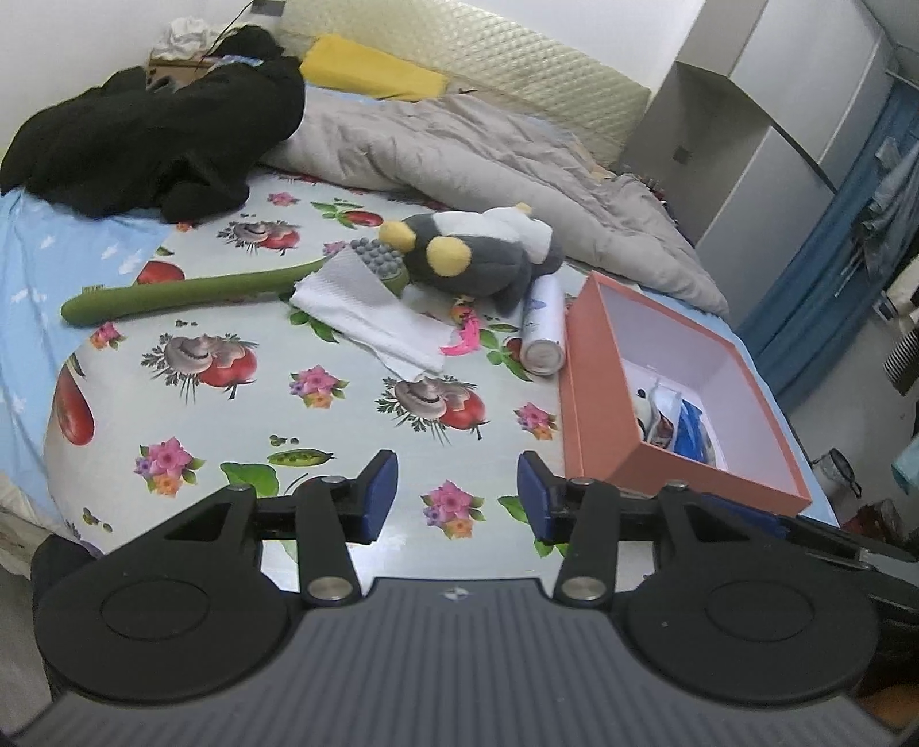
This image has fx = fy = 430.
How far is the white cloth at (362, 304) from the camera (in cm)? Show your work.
Physical size ≈ 19.1 cm
Edge pixels: (315, 272), (443, 360)
Apparent size = sqrt((443 - 315)^2 + (360 - 272)^2) = 155 px
Depth = focal length * physical size / apparent size = 430 * 19.1 / 155 = 53.0 cm
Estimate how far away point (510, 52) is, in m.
1.641
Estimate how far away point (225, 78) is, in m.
0.537
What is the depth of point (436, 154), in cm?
81.2
